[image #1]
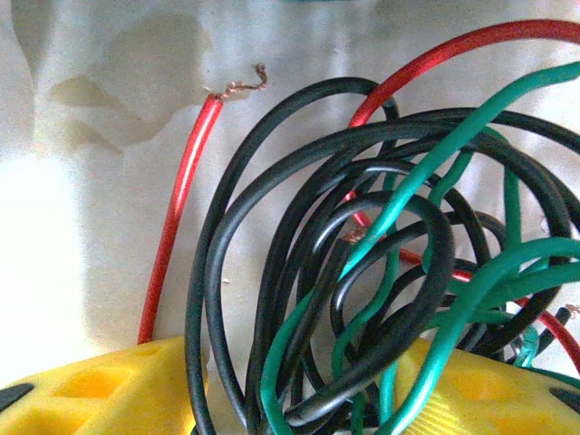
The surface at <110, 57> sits three inches from the camera.
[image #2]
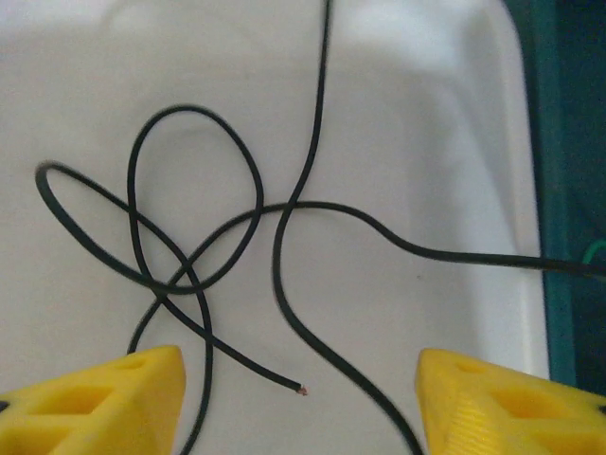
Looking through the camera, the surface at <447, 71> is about five inches away.
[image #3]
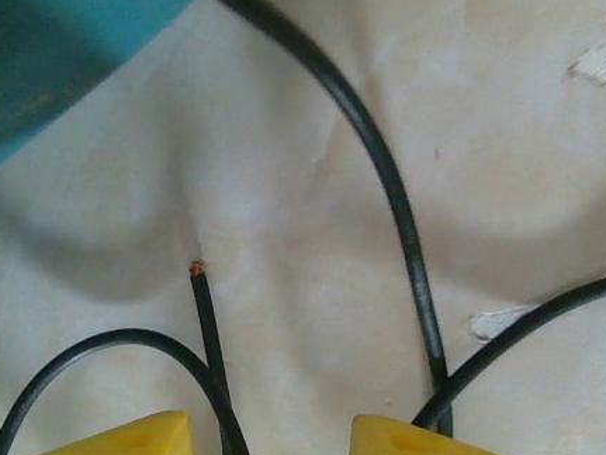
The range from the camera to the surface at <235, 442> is four inches.
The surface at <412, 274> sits four inches from the camera.
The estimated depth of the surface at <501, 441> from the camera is four inches.
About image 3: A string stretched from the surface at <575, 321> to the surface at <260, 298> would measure two inches.
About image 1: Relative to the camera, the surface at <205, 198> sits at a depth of three inches.
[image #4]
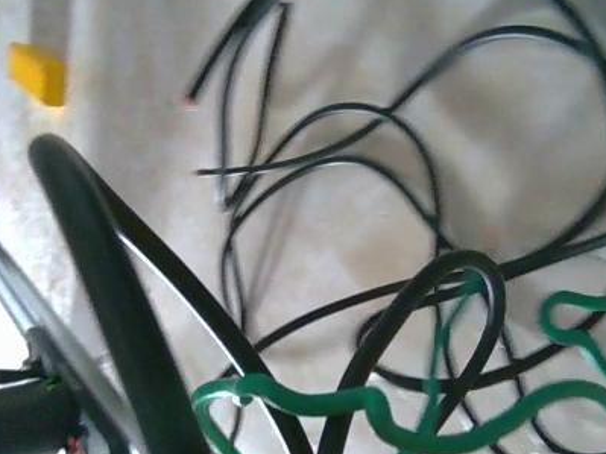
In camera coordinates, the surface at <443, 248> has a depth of seven inches.
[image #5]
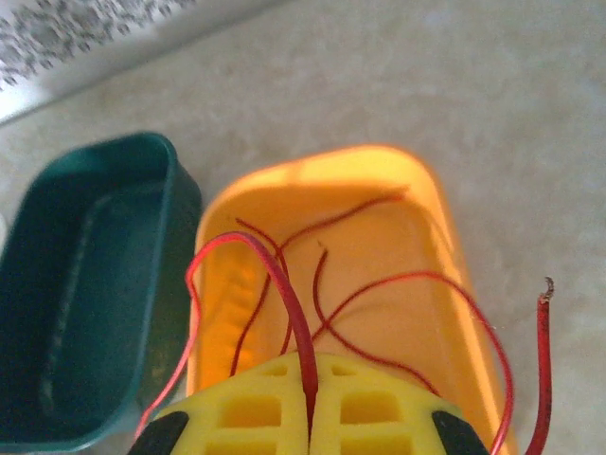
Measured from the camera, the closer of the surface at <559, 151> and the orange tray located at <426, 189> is the orange tray located at <426, 189>.
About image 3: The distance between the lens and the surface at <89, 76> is four inches.
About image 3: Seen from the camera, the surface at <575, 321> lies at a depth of four inches.
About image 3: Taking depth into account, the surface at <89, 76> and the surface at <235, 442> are three inches apart.
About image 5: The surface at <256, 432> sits two inches from the camera.
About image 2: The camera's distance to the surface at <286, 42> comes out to six inches.
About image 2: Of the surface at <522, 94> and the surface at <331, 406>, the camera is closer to the surface at <522, 94>.
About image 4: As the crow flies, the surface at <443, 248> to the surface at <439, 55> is two inches.
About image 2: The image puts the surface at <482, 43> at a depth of five inches.
